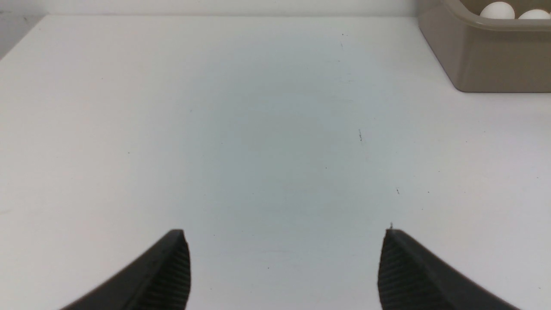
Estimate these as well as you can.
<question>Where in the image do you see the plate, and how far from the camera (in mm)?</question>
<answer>I don't see any plate in this image.</answer>
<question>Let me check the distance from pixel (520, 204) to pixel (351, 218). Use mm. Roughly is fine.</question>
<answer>About 135 millimetres.</answer>
